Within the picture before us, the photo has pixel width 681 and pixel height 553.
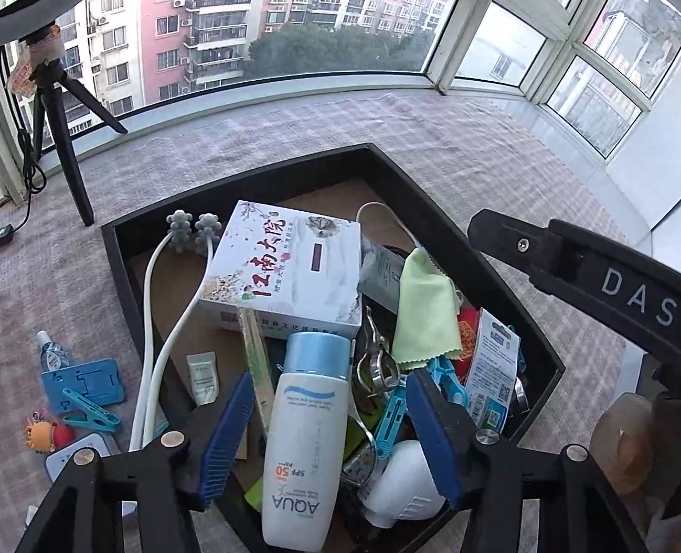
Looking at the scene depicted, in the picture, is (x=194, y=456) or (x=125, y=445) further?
(x=125, y=445)

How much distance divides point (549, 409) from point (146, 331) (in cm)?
40.7

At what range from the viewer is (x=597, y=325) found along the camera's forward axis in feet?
1.29

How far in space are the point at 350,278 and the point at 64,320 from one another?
0.885 ft

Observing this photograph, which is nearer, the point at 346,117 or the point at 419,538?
the point at 419,538

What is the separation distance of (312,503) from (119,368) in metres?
0.19

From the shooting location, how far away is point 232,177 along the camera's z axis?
0.29 meters

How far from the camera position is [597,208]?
25.78 inches

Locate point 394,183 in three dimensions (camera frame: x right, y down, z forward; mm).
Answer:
(64, -110, 367)

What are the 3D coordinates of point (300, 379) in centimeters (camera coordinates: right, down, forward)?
(-2.4, 6.3, 18.8)

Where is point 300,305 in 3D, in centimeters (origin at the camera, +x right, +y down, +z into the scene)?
(-2.9, 2.1, 23.0)

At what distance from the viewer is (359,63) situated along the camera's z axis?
0.56 m

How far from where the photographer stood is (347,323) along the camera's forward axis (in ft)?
0.75

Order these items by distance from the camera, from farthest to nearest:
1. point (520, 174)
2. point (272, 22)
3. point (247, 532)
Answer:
1. point (520, 174)
2. point (272, 22)
3. point (247, 532)

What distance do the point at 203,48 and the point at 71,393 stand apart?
0.47 meters

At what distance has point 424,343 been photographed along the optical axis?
0.24m

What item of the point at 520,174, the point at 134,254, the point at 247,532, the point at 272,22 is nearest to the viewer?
the point at 247,532

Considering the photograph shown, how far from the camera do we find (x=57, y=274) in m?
0.24

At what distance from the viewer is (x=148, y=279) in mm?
215

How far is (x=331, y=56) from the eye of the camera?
0.51 m

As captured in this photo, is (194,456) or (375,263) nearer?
(194,456)

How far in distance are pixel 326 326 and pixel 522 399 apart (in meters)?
0.19

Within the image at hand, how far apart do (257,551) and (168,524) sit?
15.0cm
